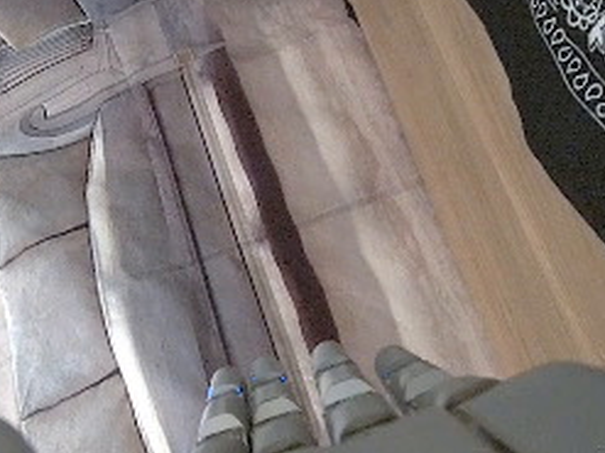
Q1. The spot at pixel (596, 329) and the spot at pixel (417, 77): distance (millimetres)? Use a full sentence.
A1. The 3D distance between the spot at pixel (596, 329) and the spot at pixel (417, 77) comes to 300 mm.

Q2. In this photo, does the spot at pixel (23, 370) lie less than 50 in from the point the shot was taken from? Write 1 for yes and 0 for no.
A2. 1

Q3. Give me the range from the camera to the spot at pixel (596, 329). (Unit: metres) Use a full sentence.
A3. Seen from the camera, the spot at pixel (596, 329) lies at a depth of 0.377 m.

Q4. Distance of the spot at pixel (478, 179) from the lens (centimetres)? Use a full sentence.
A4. The z-distance from the camera to the spot at pixel (478, 179) is 50.2 cm.

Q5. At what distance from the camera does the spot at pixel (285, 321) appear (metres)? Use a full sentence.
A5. The camera sees the spot at pixel (285, 321) at a depth of 0.580 m.

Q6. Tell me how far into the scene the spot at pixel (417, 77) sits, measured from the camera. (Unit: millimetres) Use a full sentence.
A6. The camera is separated from the spot at pixel (417, 77) by 598 mm.

